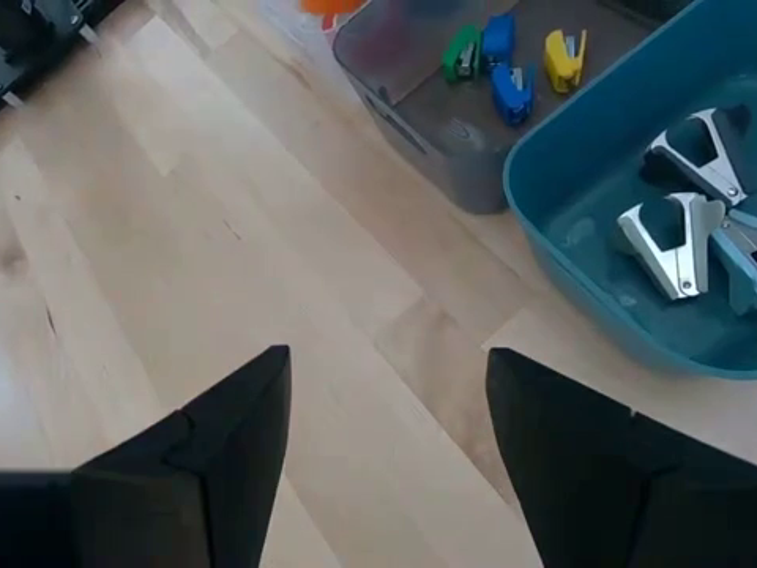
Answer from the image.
If you ran np.flipud on the photo, which side would the teal bin at pixel x=756, y=54 appear on, right or left?
right

Which way should the wrist camera pan, left or right, to bring the teal bin at pixel x=756, y=54 to the middle of the image?
right

